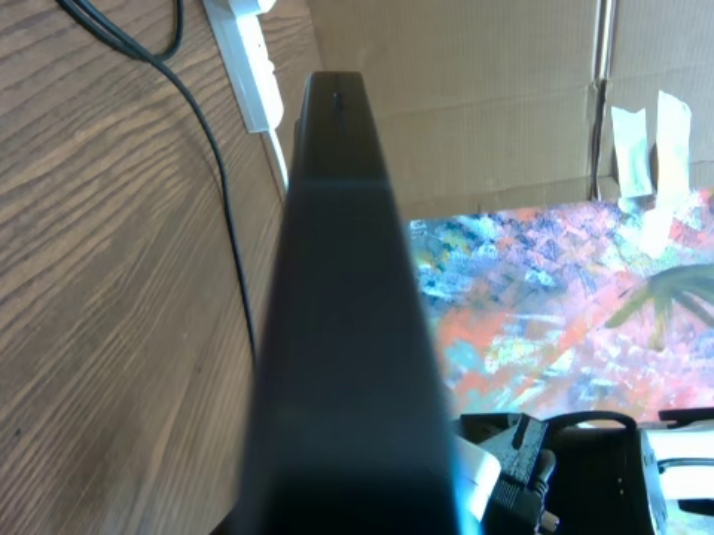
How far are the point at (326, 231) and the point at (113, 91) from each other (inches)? about 10.3 inches
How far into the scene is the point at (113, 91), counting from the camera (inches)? about 10.5 inches
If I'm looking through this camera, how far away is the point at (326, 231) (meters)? about 0.062 meters
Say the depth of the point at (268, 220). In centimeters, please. about 48.3 centimeters
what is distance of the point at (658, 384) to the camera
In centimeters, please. about 113.7 centimeters
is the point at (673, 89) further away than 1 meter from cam no
